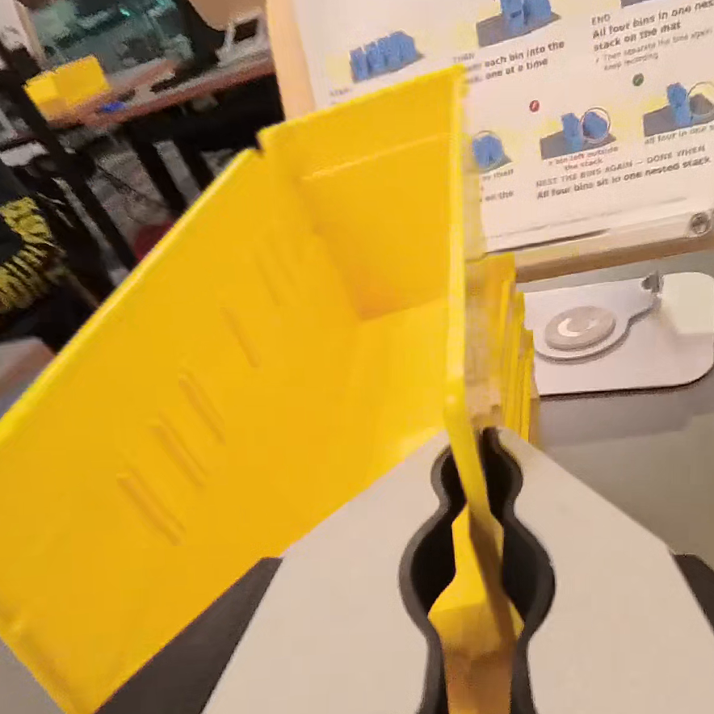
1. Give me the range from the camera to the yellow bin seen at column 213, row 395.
It's 9.4 in away.
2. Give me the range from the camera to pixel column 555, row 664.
It's 2.7 in away.
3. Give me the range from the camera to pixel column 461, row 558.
It's 7.2 in away.
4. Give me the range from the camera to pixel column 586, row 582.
It's 3.2 in away.
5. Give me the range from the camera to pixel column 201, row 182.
It's 125.6 in away.
